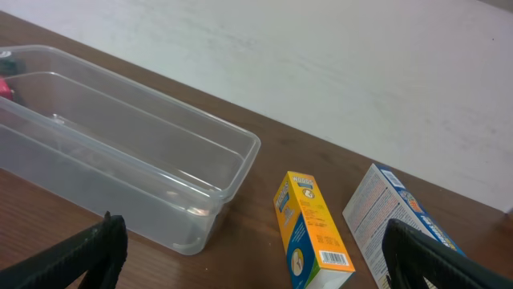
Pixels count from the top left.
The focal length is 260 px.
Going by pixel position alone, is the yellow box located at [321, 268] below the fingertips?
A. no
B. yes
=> B
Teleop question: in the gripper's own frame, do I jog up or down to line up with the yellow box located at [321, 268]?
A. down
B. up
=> A
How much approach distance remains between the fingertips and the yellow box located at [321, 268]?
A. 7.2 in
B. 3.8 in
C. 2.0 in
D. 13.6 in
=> B
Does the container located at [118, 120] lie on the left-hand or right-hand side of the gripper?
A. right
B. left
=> B
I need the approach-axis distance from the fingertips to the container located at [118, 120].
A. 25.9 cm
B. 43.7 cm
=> A
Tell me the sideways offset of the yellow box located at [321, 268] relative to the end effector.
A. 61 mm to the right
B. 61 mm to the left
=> A
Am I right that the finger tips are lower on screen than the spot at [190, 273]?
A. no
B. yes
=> A
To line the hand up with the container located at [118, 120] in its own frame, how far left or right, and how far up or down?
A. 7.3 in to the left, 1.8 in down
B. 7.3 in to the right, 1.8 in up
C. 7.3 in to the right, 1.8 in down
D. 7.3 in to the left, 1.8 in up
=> A
